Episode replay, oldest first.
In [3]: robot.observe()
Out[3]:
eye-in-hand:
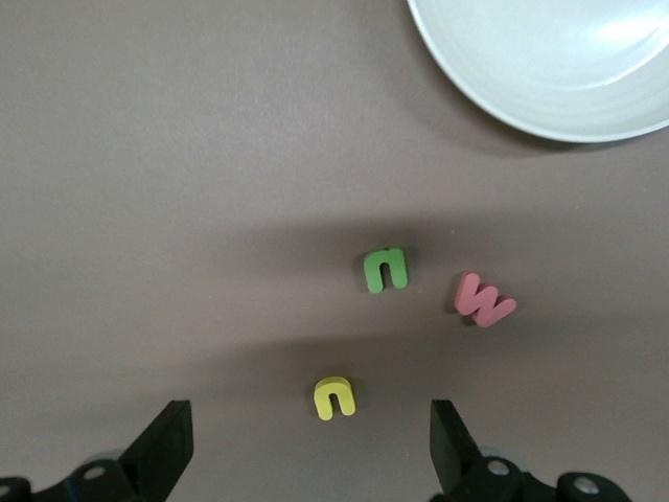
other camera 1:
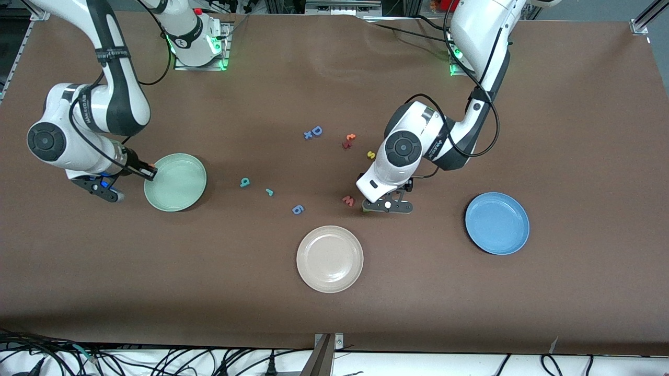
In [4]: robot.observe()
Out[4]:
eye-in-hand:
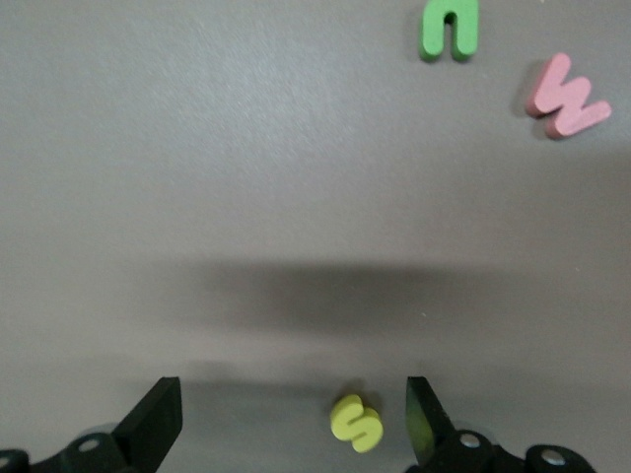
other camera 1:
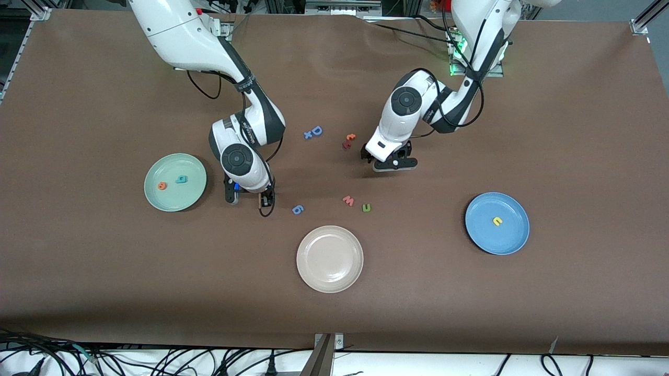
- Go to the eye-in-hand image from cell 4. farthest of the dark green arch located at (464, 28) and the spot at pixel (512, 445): the spot at pixel (512, 445)
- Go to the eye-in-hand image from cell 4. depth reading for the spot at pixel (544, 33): 6.6 inches
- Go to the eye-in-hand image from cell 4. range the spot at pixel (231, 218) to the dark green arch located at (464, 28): 5.1 inches
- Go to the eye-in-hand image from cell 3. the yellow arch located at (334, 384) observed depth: 9.8 inches
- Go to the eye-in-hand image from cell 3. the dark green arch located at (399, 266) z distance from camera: 9.1 inches
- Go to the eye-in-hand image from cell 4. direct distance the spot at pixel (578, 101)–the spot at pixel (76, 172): 8.7 inches
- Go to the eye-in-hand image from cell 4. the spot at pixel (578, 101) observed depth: 6.4 inches
